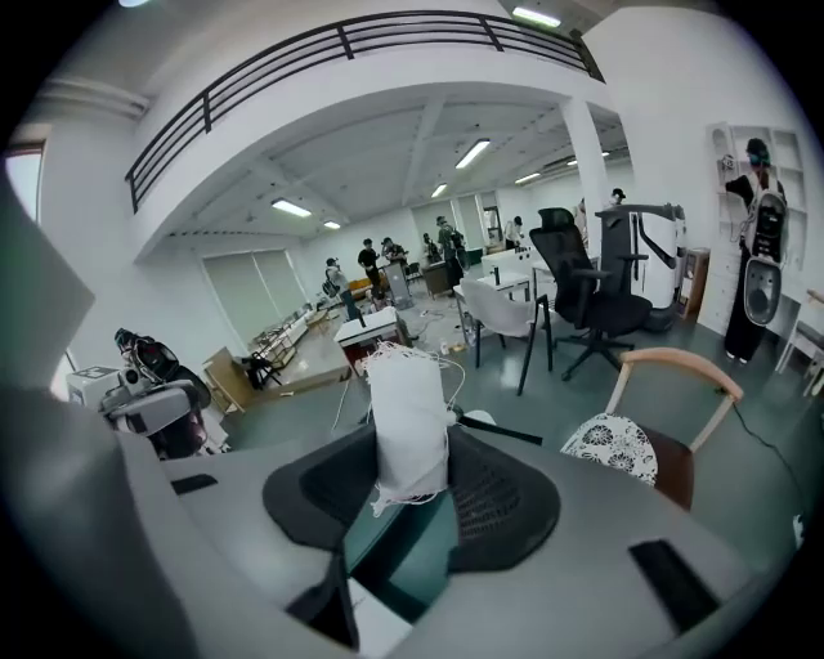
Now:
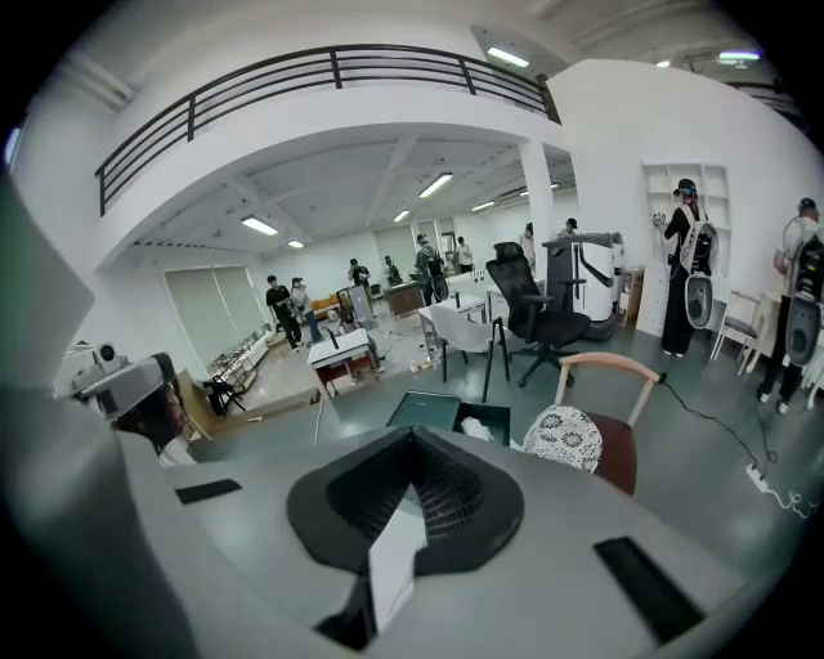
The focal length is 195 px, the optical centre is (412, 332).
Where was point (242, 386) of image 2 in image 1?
[281, 362]
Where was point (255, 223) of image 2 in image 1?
[286, 205]
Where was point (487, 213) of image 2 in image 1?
[533, 185]
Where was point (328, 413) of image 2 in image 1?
[354, 392]
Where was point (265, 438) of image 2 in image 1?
[292, 413]
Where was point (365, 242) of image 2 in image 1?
[403, 220]
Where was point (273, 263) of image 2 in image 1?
[312, 244]
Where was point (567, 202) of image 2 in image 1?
[621, 173]
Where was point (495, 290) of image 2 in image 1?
[541, 266]
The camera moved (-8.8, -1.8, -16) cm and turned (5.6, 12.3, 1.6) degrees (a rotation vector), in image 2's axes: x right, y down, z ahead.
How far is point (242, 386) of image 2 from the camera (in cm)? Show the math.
In image 1: (281, 362)
Lens distortion: too large to triangulate
Depth by eye ≈ 283.0 cm
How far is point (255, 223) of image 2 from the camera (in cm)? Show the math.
In image 1: (286, 205)
Lens distortion: too large to triangulate
Depth by eye ≈ 217.7 cm
